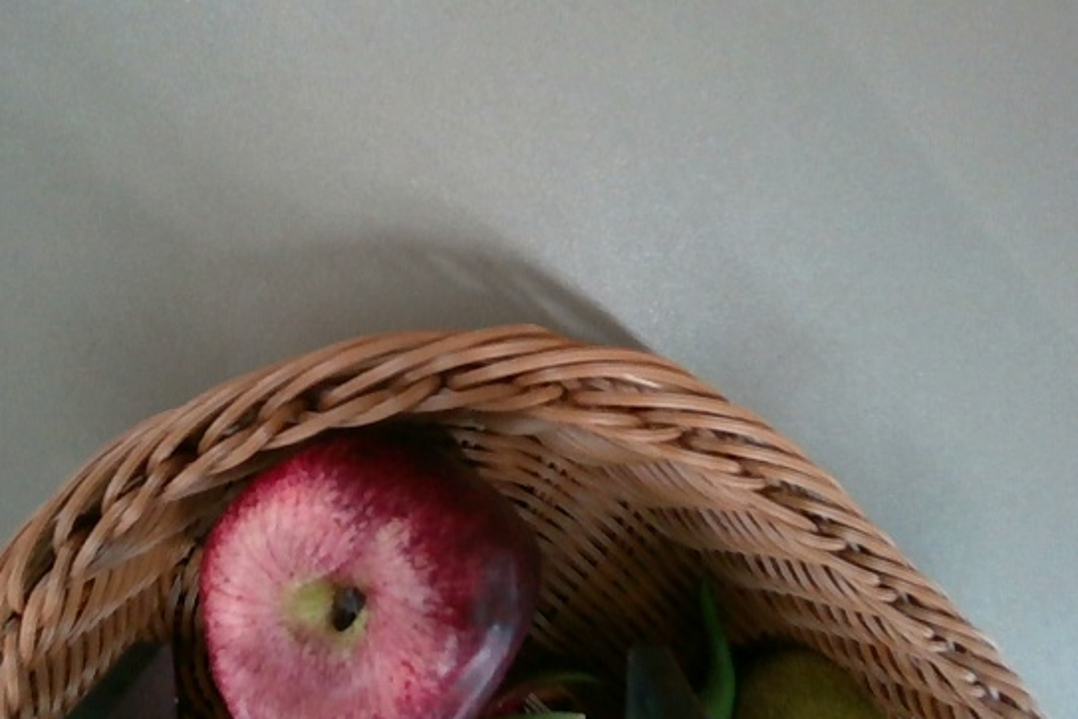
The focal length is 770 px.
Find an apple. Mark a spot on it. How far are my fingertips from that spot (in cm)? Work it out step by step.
Where the fingertips would meet: at (400, 688), depth ≈ 16.4 cm
Apple: at (370, 576), depth ≈ 15.0 cm
Forward = object depth − fingertip depth = 15.0 − 16.4 = -1.4 cm
Right of the fingertips ≈ -0.5 cm
Down from the fingertips ≈ -2.7 cm
Total distance = √(forward² + right² + down²) = √((-1.4)² + (-0.5)² + (-2.7)²) = 3.1 cm
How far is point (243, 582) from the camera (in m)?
0.155
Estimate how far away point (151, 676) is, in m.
0.141
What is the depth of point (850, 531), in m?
0.185
